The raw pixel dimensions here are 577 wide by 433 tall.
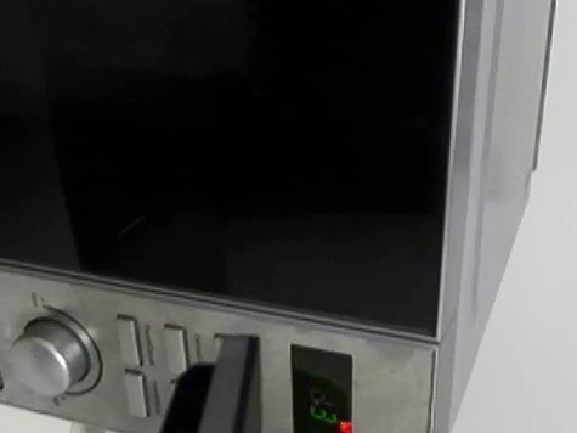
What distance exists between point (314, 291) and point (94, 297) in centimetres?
9.4

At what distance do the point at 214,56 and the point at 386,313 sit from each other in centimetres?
10.0

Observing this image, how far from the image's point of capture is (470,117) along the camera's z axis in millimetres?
269

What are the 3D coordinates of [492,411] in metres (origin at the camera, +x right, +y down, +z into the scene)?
(0.191, 0.183, 0.815)

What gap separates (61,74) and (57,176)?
0.128ft

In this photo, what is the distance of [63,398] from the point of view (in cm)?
37.3

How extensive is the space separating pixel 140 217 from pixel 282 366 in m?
0.074

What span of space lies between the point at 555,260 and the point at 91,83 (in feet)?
1.697

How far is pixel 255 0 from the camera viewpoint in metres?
0.274

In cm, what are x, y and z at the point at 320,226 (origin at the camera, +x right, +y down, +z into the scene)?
(1.1, 0.4, 29.1)

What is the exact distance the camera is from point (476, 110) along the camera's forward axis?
27.3 centimetres

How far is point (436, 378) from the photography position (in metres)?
0.299

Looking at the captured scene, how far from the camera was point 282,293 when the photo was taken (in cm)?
30.7

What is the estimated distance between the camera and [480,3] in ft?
0.830

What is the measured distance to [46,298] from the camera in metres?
0.356

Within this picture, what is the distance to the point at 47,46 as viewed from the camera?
31.2 cm

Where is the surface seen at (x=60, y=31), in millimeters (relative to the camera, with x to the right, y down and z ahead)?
(-77, -62, 308)
